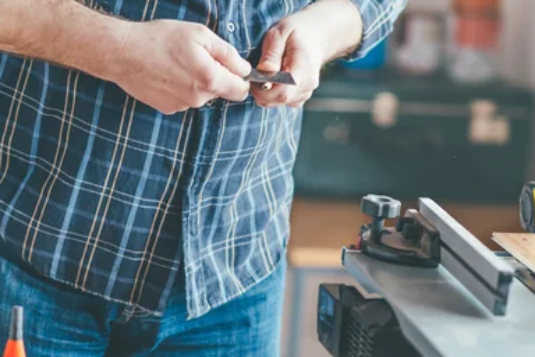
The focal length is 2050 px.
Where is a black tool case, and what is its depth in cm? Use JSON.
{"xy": [414, 140], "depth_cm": 433.5}
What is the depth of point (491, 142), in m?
4.38
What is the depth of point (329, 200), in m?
4.36
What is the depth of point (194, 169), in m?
2.37
